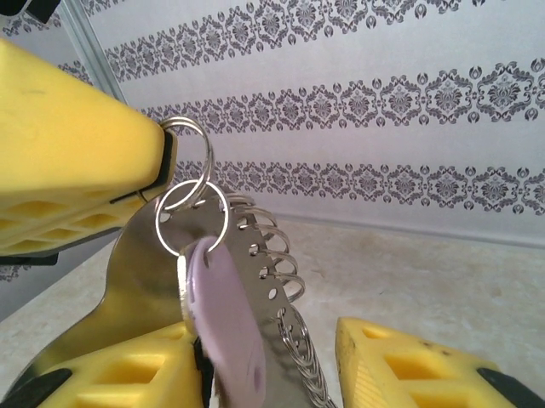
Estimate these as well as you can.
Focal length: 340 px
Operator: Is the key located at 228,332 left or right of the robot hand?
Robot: Left.
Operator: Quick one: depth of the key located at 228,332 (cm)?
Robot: 8.1 centimeters.
